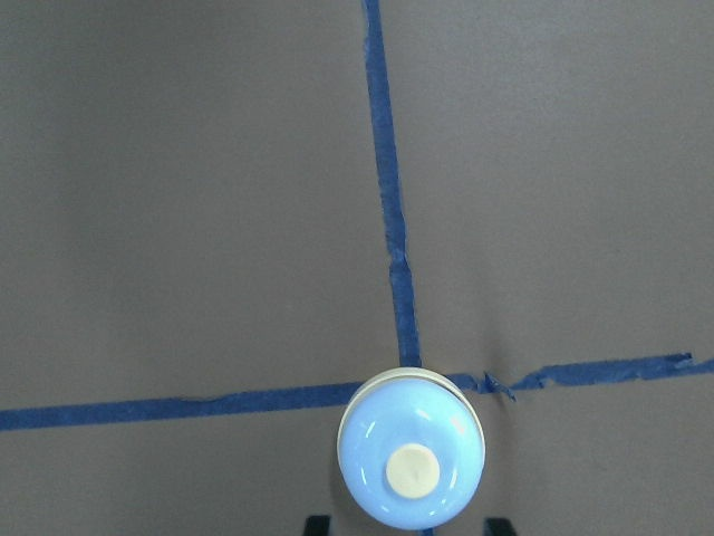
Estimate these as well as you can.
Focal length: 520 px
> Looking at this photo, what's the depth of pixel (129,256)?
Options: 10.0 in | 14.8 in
10.0 in
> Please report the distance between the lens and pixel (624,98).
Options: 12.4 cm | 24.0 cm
24.0 cm
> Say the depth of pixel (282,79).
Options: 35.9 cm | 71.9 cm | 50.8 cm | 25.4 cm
25.4 cm
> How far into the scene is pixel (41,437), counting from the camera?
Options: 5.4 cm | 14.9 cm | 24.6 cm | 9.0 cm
24.6 cm
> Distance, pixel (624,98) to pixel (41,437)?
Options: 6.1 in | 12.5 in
12.5 in
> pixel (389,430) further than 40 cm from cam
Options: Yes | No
No
